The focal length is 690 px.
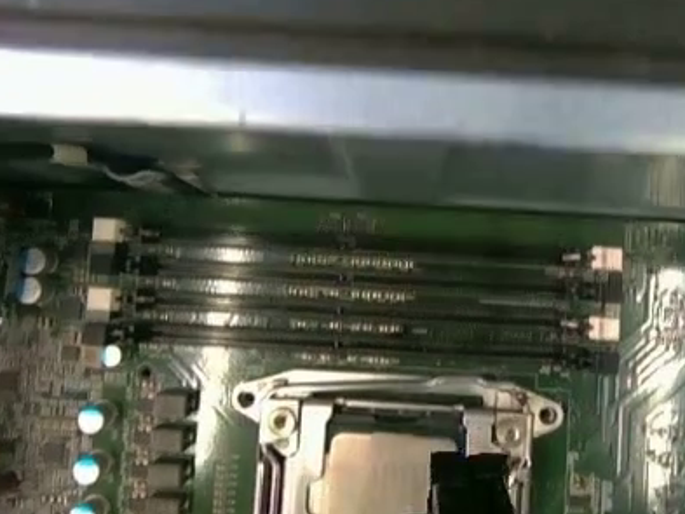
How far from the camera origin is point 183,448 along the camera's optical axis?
0.723 feet

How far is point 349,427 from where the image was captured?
21.4 cm

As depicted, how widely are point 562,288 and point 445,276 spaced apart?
0.037m

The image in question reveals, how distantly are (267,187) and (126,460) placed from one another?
97 millimetres

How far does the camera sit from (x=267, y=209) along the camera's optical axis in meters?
0.222

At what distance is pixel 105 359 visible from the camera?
0.218m

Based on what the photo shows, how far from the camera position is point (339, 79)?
0.235 feet

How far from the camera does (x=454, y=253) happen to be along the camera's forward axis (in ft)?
0.708

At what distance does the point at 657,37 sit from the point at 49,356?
20.9 cm

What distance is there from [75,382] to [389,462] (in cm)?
10.1

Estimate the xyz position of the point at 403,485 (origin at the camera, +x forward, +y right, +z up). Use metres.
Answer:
(0.209, 0.019, -0.068)

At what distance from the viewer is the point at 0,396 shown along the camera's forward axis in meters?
0.229

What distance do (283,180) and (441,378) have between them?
0.078 meters

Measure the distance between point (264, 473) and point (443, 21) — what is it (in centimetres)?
17.5

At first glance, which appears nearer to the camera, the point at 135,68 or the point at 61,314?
the point at 135,68

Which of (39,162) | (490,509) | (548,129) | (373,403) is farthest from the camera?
(373,403)

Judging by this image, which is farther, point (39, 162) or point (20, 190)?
point (20, 190)

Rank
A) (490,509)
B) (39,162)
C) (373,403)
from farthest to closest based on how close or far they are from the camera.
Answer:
1. (373,403)
2. (39,162)
3. (490,509)

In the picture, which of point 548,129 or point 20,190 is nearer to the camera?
point 548,129

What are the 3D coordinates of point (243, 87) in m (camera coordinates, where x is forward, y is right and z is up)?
(0.073, -0.010, 0.018)

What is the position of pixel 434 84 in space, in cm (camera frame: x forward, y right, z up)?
(7.1, 1.0, 1.8)

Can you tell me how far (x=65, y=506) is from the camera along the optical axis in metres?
0.227

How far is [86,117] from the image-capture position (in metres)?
0.074
